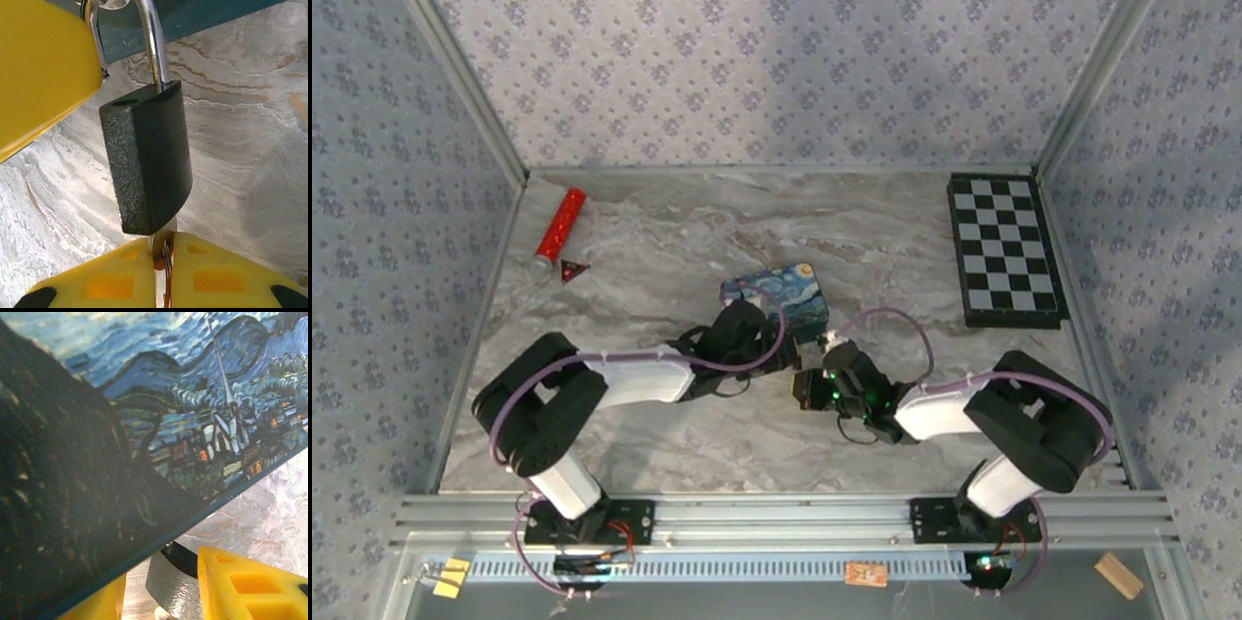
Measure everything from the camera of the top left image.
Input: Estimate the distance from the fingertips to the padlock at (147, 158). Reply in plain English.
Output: The padlock at (147, 158) is located 0.039 m from the end effector's fingertips.
